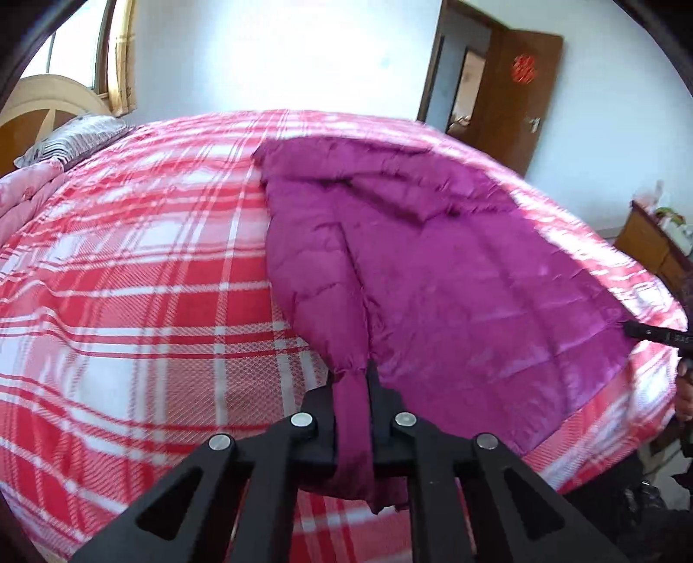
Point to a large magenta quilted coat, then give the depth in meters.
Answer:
[455,277], 0.192 meters

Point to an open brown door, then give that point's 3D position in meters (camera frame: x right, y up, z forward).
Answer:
[511, 100], at (1.512, 1.842, 1.606)

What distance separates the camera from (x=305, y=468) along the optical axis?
66mm

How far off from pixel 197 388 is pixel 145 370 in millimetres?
36

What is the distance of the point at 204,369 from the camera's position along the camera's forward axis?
11.8 cm

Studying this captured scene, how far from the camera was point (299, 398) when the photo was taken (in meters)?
0.117

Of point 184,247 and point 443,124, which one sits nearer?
point 184,247

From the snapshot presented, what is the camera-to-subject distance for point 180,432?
9.3 centimetres

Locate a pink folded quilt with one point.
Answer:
(26, 191)

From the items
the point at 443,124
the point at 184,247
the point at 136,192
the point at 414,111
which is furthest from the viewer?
the point at 443,124

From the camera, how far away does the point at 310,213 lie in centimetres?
21.5

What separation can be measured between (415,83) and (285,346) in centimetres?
258.8

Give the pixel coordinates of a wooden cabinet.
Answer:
(650, 247)

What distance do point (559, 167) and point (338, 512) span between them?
250.8cm

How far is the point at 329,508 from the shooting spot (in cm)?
9.2

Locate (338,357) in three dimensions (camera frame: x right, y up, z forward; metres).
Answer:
(-0.004, -0.026, 0.112)

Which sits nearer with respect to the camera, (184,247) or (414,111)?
(184,247)

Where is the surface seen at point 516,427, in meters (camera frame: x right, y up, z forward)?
(0.093, -0.071, 0.114)

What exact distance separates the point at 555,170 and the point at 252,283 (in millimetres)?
2471

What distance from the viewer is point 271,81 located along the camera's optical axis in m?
1.492

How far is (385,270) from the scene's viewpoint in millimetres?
183

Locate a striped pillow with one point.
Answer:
(74,139)
